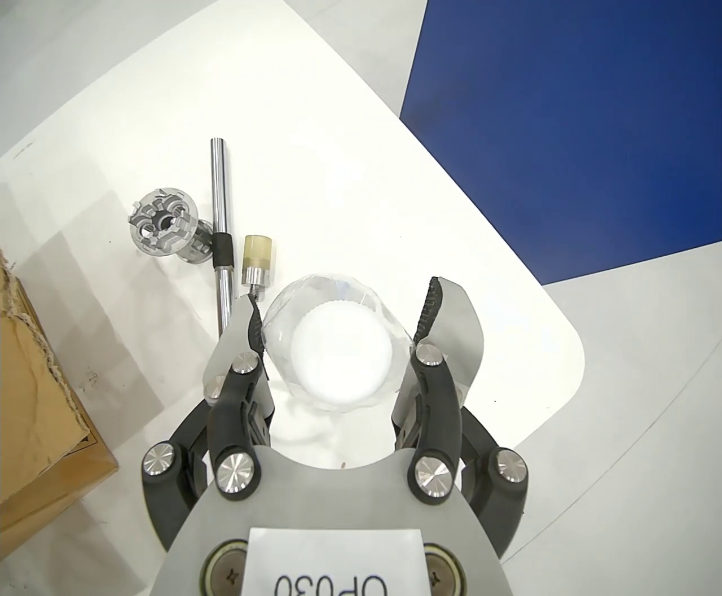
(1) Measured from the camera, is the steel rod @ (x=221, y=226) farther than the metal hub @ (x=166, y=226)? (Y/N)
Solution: Y.
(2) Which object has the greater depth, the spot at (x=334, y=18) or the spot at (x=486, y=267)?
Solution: spot at (x=334, y=18)
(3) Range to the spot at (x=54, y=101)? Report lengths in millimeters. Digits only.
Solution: 1045
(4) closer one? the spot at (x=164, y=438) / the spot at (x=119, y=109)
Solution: spot at (x=164, y=438)
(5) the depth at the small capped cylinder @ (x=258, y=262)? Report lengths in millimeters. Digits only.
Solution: 241
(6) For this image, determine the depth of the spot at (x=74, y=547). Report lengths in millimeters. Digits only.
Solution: 232
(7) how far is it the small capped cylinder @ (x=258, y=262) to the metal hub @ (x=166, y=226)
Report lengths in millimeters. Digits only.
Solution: 76
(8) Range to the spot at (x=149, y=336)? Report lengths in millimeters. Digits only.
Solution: 258
